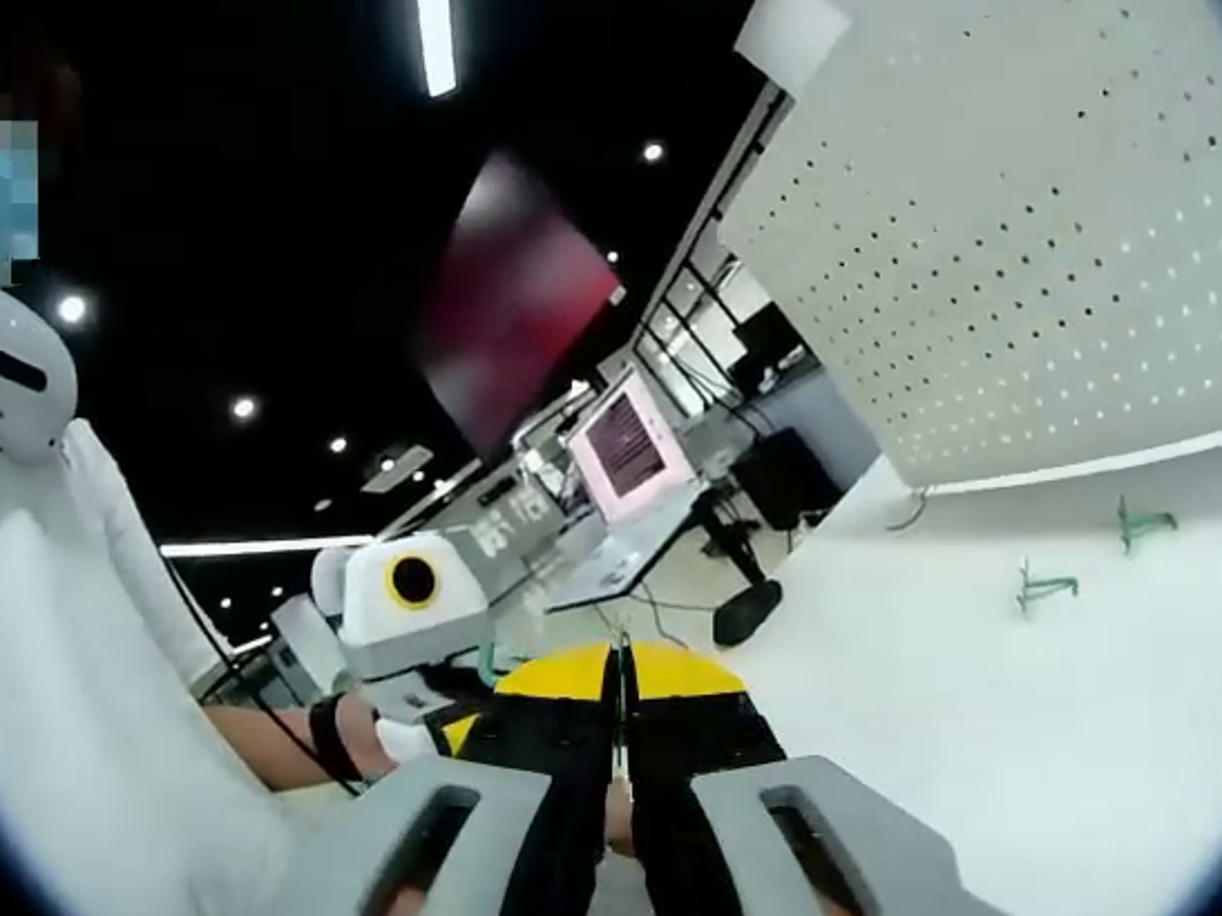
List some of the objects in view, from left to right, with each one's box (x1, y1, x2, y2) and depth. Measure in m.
large display screen: [413, 154, 619, 456]; 0.758 m
computer monitor: [567, 369, 695, 523]; 0.900 m
computer monitor: [733, 304, 802, 366]; 2.819 m

